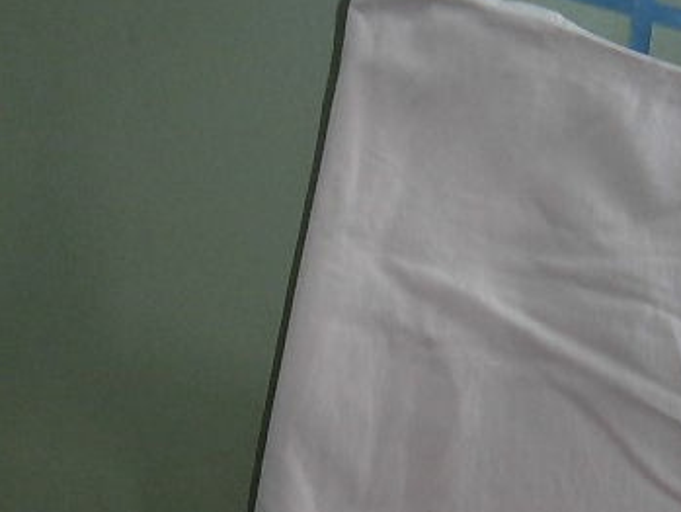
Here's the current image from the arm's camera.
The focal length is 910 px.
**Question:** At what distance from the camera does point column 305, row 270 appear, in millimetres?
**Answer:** 331 millimetres

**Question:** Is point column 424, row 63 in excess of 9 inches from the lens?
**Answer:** Yes

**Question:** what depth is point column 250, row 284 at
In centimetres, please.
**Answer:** 32.7 centimetres

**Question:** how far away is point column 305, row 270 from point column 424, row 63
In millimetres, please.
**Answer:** 95 millimetres

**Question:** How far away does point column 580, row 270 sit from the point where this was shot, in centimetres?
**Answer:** 35.1 centimetres

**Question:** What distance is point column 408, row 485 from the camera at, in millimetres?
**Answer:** 321 millimetres

